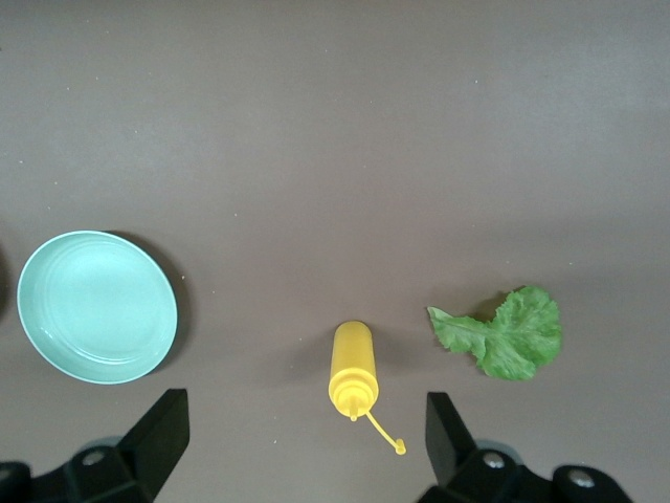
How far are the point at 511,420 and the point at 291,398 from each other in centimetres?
29.5

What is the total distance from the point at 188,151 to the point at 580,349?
544 millimetres

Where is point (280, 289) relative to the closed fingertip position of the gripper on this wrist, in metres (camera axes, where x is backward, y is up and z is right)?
(-0.345, 0.014, -0.061)

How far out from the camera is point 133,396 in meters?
0.547

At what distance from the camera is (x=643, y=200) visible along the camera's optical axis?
1.550 ft

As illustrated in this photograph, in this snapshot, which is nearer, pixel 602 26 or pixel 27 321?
pixel 602 26

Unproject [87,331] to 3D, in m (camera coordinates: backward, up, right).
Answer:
(-0.523, -0.102, -0.326)

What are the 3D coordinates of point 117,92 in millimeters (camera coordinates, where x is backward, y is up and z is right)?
(-467, 186, -256)

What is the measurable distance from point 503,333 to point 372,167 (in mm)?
258

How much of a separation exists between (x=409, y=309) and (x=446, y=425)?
39.1 centimetres

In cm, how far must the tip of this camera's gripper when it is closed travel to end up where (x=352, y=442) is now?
43.6

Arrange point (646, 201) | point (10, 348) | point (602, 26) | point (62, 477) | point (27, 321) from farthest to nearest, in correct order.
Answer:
point (10, 348) > point (27, 321) > point (646, 201) > point (602, 26) > point (62, 477)

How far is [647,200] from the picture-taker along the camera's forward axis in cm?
47.2

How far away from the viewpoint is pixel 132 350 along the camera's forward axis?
0.526m

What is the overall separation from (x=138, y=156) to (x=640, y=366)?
67.8cm

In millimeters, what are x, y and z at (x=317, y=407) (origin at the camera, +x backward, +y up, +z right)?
(-540, -206, -26)

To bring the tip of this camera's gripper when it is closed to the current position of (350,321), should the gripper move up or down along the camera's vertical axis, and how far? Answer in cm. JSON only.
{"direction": "down", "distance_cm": 2.6}

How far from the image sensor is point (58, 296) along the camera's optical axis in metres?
0.513

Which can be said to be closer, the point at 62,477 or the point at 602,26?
the point at 62,477

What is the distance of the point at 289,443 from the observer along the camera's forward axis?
21.80 inches

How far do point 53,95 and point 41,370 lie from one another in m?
0.358

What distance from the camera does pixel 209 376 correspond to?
1.762 feet

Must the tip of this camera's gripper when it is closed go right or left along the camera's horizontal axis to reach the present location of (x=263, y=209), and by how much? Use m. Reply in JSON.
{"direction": "left", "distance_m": 0.079}

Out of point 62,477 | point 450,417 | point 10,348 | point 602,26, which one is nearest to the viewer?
point 62,477

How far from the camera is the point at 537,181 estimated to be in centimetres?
47.2

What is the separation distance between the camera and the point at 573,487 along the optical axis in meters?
0.092

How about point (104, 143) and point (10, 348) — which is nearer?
point (104, 143)
